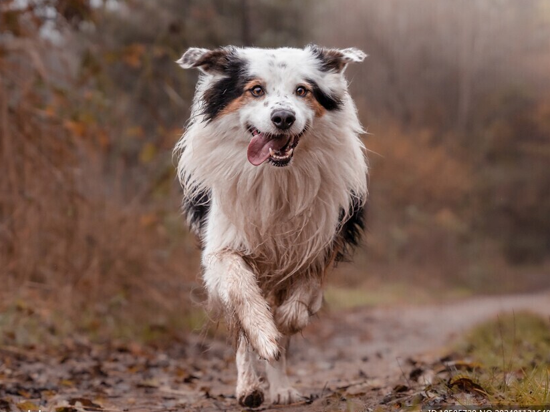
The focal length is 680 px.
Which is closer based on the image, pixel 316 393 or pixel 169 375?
pixel 316 393

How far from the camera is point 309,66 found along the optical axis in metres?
4.08

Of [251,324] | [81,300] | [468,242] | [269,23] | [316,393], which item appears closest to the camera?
[251,324]

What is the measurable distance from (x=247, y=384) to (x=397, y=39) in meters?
18.8

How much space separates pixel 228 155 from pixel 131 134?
3.37 metres

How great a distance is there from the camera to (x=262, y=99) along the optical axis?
390cm

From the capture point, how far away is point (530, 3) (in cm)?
2038

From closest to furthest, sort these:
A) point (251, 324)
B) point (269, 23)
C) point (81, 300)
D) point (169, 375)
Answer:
point (251, 324) → point (169, 375) → point (81, 300) → point (269, 23)

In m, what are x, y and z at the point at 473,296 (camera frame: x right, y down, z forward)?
(4.35, 1.99, 15.07)

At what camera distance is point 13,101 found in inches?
253

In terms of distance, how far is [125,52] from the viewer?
6.79 meters

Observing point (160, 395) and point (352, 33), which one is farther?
point (352, 33)

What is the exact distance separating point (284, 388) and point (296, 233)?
97cm

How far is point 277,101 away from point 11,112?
11.7 feet

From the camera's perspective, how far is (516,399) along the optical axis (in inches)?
120

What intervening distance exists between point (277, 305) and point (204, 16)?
6.66 metres

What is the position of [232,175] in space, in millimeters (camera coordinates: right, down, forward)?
(-259, -182, 4128)

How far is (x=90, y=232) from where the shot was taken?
22.7 feet

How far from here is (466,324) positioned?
9112 millimetres

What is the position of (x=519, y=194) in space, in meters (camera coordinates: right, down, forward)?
(7.77, -0.36, 21.89)

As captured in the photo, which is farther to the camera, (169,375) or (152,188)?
(152,188)

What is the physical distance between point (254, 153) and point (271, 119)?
27 cm

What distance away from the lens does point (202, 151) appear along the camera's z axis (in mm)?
4183
